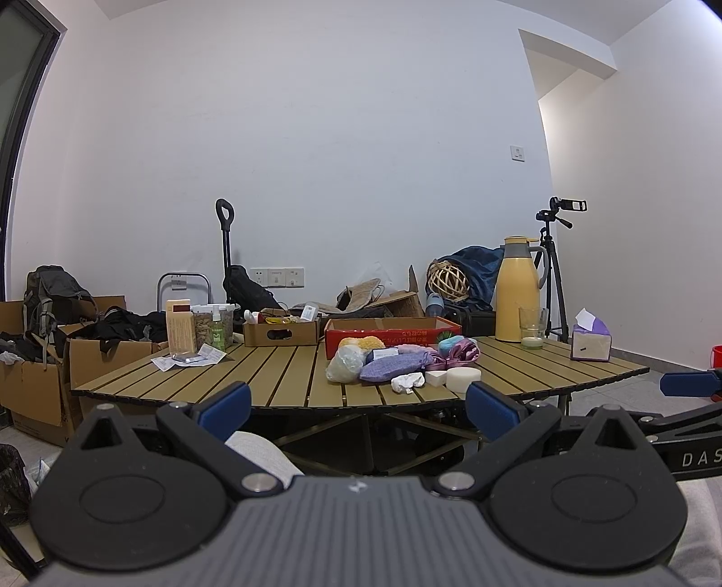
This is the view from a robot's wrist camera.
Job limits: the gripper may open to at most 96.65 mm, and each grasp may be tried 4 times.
Please compare the small cardboard box at [281, 332] and the red cardboard tray at [393, 332] and say which is nearer to the camera. Answer: red cardboard tray
Give the depth of the purple tissue box at [590, 342] relative to the camera. Report lengths in cm. Number only. Answer: 63.1
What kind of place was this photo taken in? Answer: It is an indoor room with plain white walls, a high ceiling and cardboard boxes around the edges.
Tell me the distance from the viewpoint to the yellow thermos at [517, 289]. Report lengths in cm. Number only. Answer: 90.4
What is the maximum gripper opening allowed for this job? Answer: 96.65 mm
Which object, the yellow plush at [363, 343] or the spot at [407, 383], has more distance to the camera? Answer: yellow plush
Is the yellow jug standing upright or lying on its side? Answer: The yellow jug is standing upright.
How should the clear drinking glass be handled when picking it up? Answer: Grip it gently around its sides and keep it upright, since glass can crack or slip.
